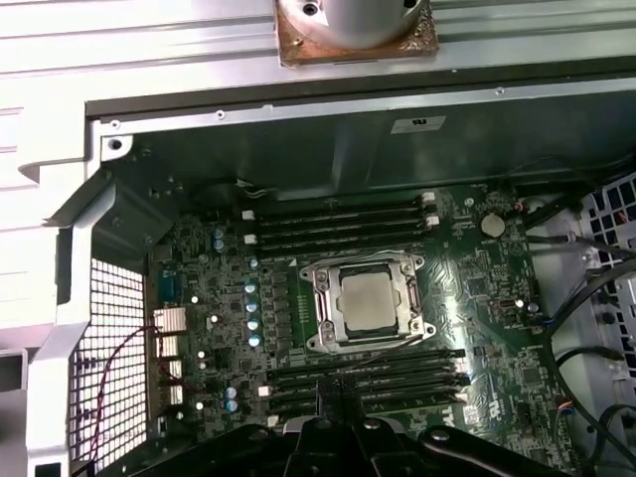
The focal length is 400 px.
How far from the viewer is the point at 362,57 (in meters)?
0.383

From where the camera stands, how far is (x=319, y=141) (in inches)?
9.43

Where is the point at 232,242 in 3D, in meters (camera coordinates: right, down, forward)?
(-0.069, 0.000, 0.326)

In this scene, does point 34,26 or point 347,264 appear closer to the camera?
point 347,264

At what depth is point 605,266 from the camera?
1.080ft

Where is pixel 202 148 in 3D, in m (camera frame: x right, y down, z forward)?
(-0.067, -0.056, 0.234)

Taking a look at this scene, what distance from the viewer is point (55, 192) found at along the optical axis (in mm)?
180

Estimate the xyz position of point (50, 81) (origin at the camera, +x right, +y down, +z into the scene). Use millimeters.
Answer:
(-256, -155, 376)

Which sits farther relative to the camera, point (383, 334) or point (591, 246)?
point (591, 246)

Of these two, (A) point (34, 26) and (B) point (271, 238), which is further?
(A) point (34, 26)

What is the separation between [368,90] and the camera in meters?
0.191

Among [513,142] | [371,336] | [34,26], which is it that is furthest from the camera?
[34,26]

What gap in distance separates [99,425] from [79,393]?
32 mm

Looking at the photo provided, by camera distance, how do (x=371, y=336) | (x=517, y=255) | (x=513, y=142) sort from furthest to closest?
(x=517, y=255), (x=371, y=336), (x=513, y=142)

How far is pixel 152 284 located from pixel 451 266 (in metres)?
0.237

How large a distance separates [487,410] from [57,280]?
302 mm

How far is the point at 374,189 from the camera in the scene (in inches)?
13.07

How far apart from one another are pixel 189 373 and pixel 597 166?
1.250 feet

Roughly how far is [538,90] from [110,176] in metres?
0.216

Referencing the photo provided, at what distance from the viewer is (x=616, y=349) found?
1.061 feet

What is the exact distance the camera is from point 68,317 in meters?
0.179

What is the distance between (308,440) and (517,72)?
0.195 m

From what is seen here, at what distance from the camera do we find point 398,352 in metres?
0.309
